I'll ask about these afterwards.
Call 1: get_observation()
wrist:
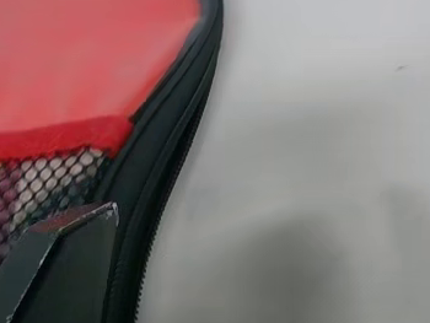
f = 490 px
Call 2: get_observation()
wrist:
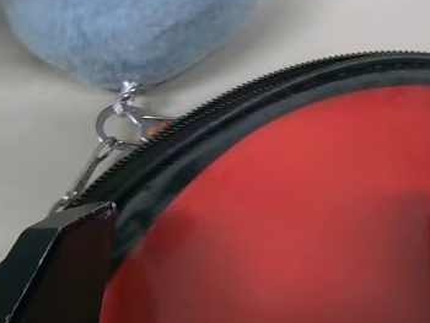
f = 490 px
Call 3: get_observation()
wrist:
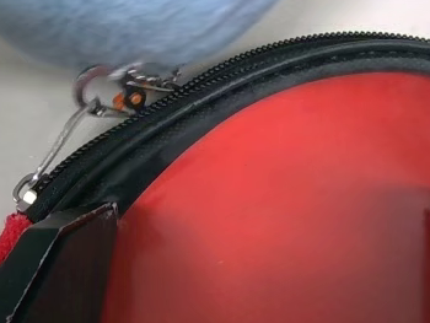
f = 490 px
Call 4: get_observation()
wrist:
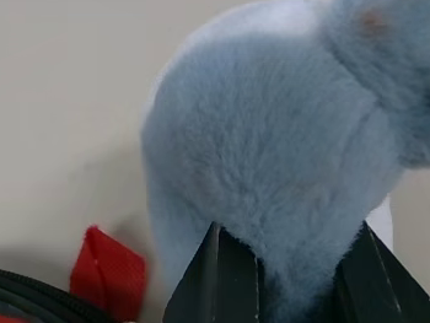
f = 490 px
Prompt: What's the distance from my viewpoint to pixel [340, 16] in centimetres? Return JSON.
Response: {"value_cm": 7.5}

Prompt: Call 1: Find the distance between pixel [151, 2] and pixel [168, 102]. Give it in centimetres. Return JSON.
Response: {"value_cm": 5.4}

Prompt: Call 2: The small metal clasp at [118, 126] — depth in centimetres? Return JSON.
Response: {"value_cm": 15.0}

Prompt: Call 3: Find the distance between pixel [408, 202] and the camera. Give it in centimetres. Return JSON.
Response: {"value_cm": 10.1}

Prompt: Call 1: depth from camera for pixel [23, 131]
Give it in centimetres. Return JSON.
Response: {"value_cm": 15.0}

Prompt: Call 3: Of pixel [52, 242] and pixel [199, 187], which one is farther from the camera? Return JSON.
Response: {"value": "pixel [199, 187]"}

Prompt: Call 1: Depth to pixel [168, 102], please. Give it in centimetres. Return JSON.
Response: {"value_cm": 14.2}

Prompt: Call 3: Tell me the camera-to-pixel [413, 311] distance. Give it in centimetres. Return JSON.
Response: {"value_cm": 9.1}

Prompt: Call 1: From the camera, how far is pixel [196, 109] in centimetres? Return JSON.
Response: {"value_cm": 15.2}

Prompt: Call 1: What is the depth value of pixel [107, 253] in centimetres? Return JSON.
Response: {"value_cm": 9.4}

